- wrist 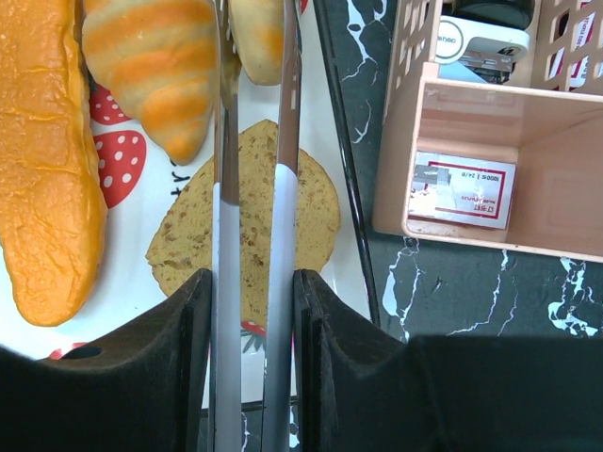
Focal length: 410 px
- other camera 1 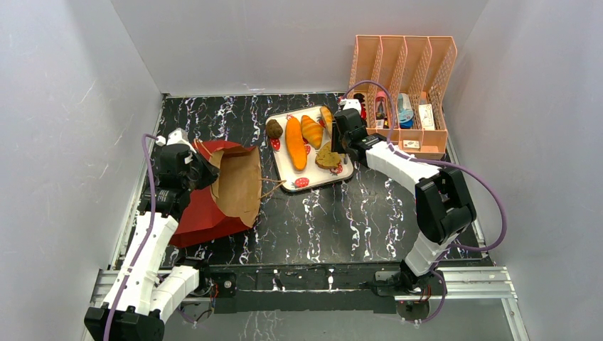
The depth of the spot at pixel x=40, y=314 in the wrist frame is 220 mm.
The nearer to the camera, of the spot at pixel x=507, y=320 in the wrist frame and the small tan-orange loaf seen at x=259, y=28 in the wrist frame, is the small tan-orange loaf seen at x=259, y=28 in the wrist frame.
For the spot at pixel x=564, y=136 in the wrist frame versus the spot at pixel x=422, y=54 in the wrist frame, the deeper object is the spot at pixel x=564, y=136 in the wrist frame.
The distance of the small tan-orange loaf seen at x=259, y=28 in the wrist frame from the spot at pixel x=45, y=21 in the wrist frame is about 121 mm.
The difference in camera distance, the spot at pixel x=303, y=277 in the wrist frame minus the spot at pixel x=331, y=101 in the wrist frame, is -108 mm.
